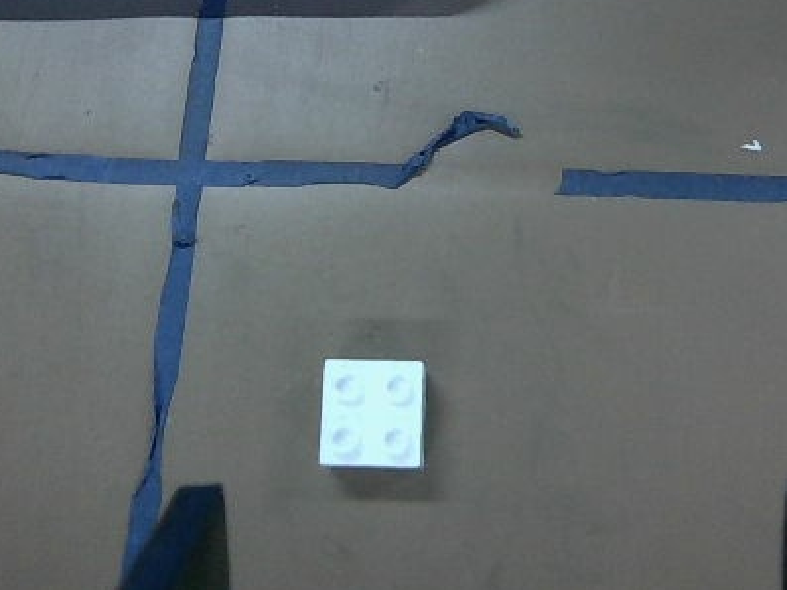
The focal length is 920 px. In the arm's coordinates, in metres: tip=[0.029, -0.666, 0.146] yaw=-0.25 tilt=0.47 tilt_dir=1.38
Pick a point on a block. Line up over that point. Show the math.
Block: pixel (373, 397)
Where the gripper would land: (487, 514)
Gap right in the image: about -0.035 m
Gap up in the image: about 0.035 m
Image right, in the arm's axes = (cos(yaw), sin(yaw)) = (cos(-0.25), sin(-0.25)) = (0.969, -0.247)
Image up, in the arm's axes = (-sin(yaw), cos(yaw)) = (0.247, 0.969)
Move = gap right * image right + gap up * image up = -0.035 * (0.969, -0.247) + 0.035 * (0.247, 0.969) = (-0.025, 0.043) m
New position = tip + move = (0.029, -0.666) + (-0.025, 0.043) = (0.004, -0.623) m
Distance to move = sqrt((-0.025)^2 + 0.043^2) = 0.050 m
Lined up already (within 0.02 m)? 0.050 >= 0.02, so no
